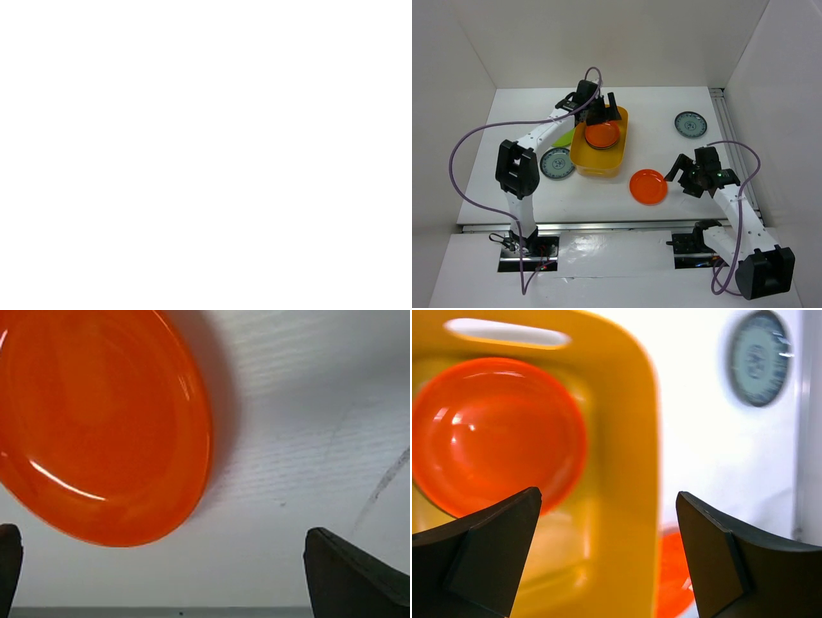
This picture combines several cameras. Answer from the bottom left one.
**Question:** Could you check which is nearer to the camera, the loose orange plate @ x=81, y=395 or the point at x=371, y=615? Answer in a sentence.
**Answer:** Measured from the camera, the closer of the loose orange plate @ x=81, y=395 and the point at x=371, y=615 is the point at x=371, y=615.

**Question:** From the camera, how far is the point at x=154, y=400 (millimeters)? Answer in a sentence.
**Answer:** Measured from the camera, the point at x=154, y=400 is 224 mm away.

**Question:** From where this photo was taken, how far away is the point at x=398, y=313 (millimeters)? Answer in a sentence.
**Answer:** From where the picture was taken, the point at x=398, y=313 is about 175 mm away.

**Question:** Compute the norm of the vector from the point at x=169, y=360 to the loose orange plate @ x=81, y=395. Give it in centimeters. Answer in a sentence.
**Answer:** The 3D distance between the point at x=169, y=360 and the loose orange plate @ x=81, y=395 comes to 5.7 cm.

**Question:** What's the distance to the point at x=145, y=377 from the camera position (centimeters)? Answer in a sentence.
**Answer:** The point at x=145, y=377 is at a depth of 22.0 cm.

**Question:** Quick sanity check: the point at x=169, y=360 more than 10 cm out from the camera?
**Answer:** yes

